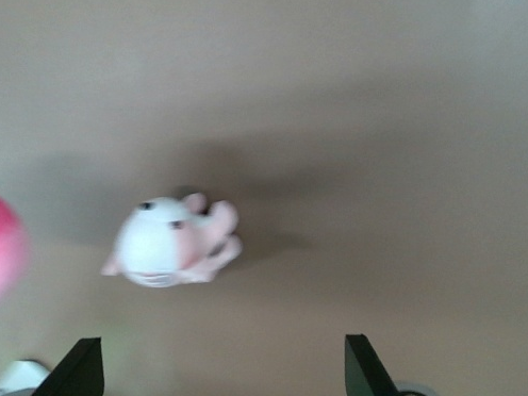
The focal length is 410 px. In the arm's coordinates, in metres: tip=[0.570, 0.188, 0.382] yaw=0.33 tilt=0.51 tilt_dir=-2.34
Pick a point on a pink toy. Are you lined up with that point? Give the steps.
Pink toy: at (169, 245)
Where the gripper would land: (381, 145)
Gap right in the picture ≈ -0.210 m
Gap up in the picture ≈ -0.109 m
Picture right, in the arm's axes = (cos(yaw), sin(yaw)) = (cos(0.33), sin(0.33)) = (0.946, 0.324)
Picture up, in the arm's axes = (-sin(yaw), cos(yaw)) = (-0.324, 0.946)
Move = gap right · picture right + gap up · picture up = -0.210 · (0.946, 0.324) + (-0.109) · (-0.324, 0.946) = (-0.163, -0.171) m
New position = tip + move = (0.570, 0.188) + (-0.163, -0.171) = (0.407, 0.017) m
Distance to move = √((-0.163)² + (-0.171)²) = 0.236 m
Lined up (within 0.02 m)? 0.236 ≥ 0.02, so no
